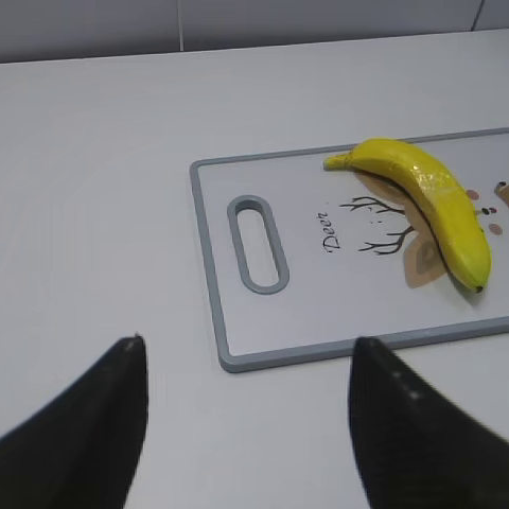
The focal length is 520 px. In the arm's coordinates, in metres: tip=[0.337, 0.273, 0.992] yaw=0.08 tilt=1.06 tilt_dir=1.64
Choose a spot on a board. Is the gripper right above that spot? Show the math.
Board: pixel (215, 276)
Where the gripper would land: below the picture
Offset right in the picture ≈ -0.018 m
Offset up in the picture ≈ 0.196 m
Picture right, in the arm's axes = (cos(yaw), sin(yaw)) = (cos(0.08), sin(0.08)) = (0.997, 0.080)
Picture up, in the arm's axes = (-sin(yaw), cos(yaw)) = (-0.080, 0.997)
Move = offset right × picture right + offset up × picture up = -0.018 × (0.997, 0.080) + 0.196 × (-0.080, 0.997) = (-0.034, 0.194) m
New position = tip + move = (0.337, 0.273) + (-0.034, 0.194) = (0.303, 0.467) m
Distance to move = √((-0.034)² + 0.194²) = 0.197 m
Lined up (within 0.02 m)? 0.197 ≥ 0.02, so no
